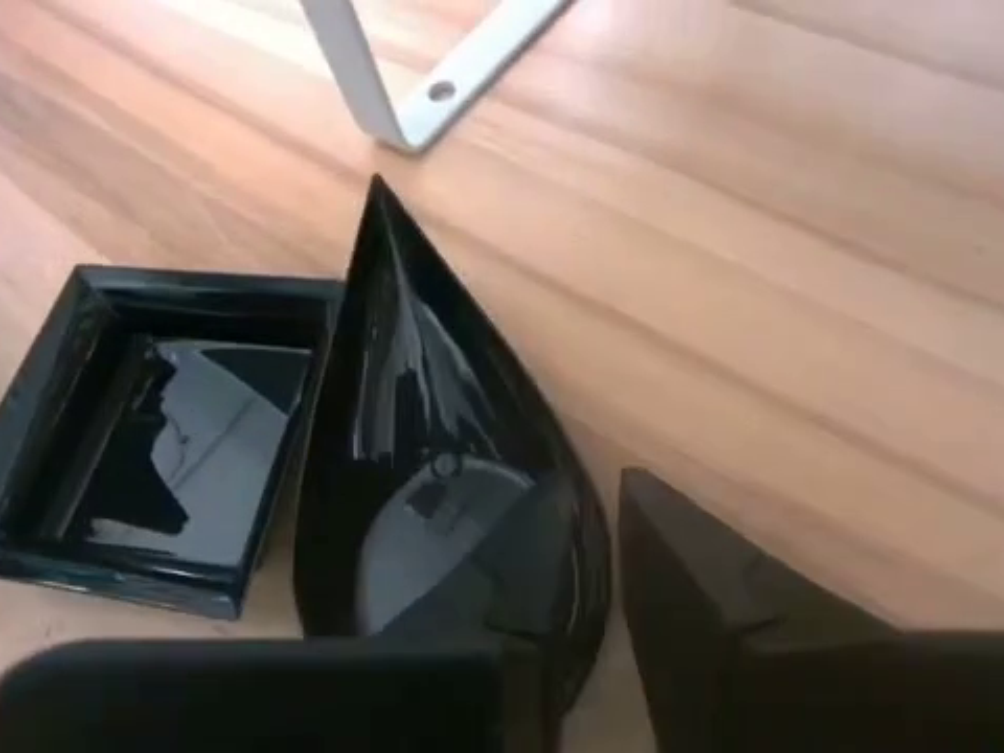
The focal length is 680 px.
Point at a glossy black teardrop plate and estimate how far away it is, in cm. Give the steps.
Position in the image: (450, 530)
Edges: (317, 403), (585, 471)
Span in pixels = √((585 − 317)² + (471 − 403)²) = 276 px
Physical span ≈ 4.7 cm
Distance = focal length × physical span ÷ span in pixels = 680 × 4.7 ÷ 276 = 11.6 cm
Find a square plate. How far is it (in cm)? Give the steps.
Position in the image: (111, 498)
Edges: (90, 591), (164, 273)
Span in pixels = √((164 − 90)² + (591 − 273)²) = 326 px
Physical span ≈ 6.0 cm
Distance = focal length × physical span ÷ span in pixels = 680 × 6.0 ÷ 326 = 12.5 cm
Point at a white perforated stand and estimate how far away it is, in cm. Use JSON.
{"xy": [408, 124], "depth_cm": 16.4}
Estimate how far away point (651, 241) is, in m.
0.142
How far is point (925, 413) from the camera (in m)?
0.117
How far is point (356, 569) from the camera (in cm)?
11.0
